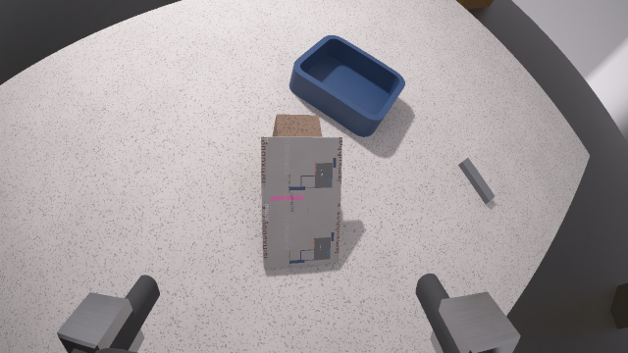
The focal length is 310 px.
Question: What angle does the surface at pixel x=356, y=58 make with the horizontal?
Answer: Roughly 89°

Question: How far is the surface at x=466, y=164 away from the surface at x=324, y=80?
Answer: Roughly 22.2 cm

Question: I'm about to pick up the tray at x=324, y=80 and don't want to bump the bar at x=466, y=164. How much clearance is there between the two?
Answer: Roughly 12.1 cm

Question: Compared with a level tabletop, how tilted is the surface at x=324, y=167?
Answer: Roughly 33°

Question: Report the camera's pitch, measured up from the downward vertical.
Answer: Roughly 28°

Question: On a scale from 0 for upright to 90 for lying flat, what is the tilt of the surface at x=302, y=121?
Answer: Roughly 90°

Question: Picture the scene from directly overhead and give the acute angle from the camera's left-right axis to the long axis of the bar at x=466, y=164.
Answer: Roughly 57°

